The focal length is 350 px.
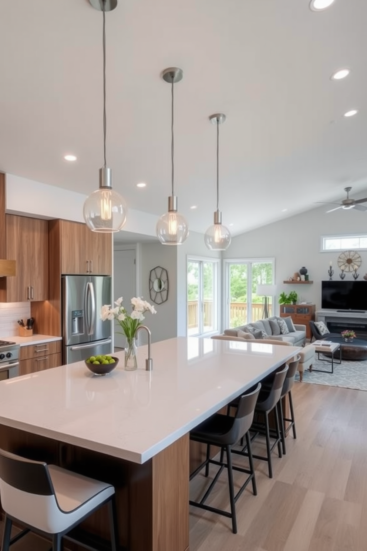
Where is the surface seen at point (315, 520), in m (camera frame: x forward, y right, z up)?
(2.25, 0.85, -1.58)

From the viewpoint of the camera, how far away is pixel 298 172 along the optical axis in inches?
226

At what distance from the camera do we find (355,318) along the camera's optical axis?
27.0ft

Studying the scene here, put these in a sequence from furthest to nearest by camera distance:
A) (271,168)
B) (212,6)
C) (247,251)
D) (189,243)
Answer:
(247,251), (189,243), (271,168), (212,6)

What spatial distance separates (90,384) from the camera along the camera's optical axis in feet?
7.08

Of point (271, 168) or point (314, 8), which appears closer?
point (314, 8)

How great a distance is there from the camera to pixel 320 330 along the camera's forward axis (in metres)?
7.50

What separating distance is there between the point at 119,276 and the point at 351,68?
6194 mm

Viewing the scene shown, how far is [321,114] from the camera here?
12.5ft

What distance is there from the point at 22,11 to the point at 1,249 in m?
2.55

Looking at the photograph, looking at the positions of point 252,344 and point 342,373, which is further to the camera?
point 342,373

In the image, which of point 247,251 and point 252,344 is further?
point 247,251

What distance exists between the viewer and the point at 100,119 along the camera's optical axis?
10.3 feet

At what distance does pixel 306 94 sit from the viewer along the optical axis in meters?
3.32

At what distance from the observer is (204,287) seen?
913 centimetres

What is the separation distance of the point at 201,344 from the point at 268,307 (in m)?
6.36

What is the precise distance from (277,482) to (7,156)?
3.88 m

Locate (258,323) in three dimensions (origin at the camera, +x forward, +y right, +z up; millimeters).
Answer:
(6609, 1431, -918)

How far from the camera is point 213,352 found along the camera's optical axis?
10.5 feet

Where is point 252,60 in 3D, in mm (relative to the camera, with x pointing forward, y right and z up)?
(2650, 526, 1634)

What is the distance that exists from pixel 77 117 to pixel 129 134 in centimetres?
61

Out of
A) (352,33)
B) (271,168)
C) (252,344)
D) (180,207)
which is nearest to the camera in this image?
(352,33)

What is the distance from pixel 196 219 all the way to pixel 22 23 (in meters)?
5.40
